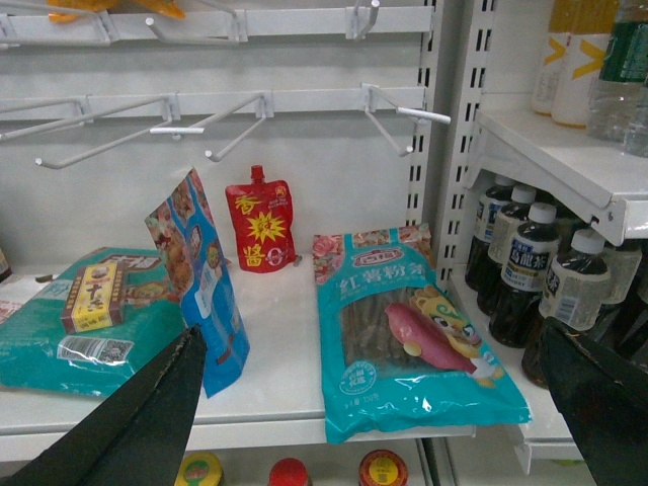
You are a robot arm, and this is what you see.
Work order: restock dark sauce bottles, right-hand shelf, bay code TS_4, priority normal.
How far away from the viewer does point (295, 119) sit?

It's 62.0 cm away.

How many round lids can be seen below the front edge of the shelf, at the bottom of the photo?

There are three round lids below the shelf's front edge.

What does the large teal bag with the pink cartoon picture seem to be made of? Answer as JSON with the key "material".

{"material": "plastic"}

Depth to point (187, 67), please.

Roughly 56.9 cm from the viewpoint.

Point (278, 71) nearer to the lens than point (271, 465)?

yep

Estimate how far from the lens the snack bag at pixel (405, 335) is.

The snack bag at pixel (405, 335) sits about 47.0 cm away.

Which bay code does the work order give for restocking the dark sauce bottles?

The work order gives bay code TS_4.

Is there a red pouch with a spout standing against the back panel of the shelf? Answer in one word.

Yes

